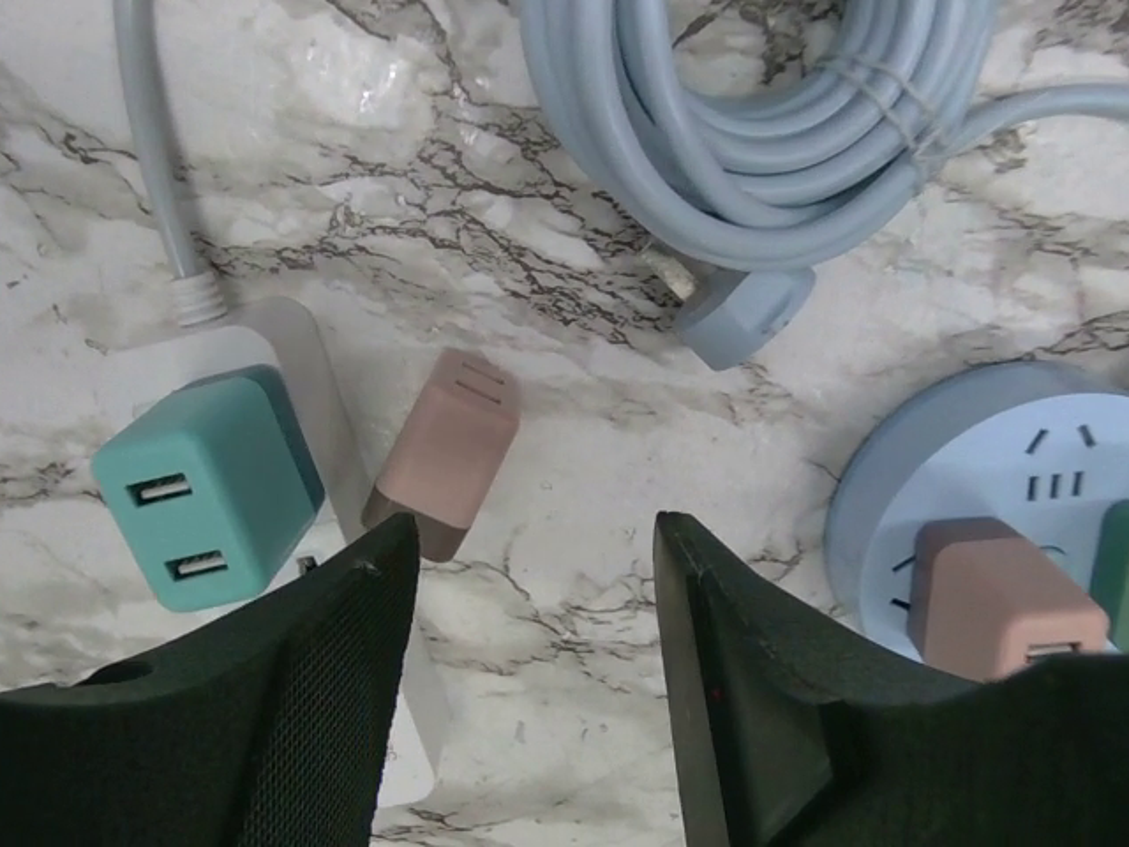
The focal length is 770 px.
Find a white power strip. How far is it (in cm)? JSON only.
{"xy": [267, 334], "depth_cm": 19.0}
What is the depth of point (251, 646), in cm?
8.2
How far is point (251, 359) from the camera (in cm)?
18.9
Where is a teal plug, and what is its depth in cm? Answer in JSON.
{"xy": [205, 472], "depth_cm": 15.0}
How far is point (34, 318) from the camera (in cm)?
21.4
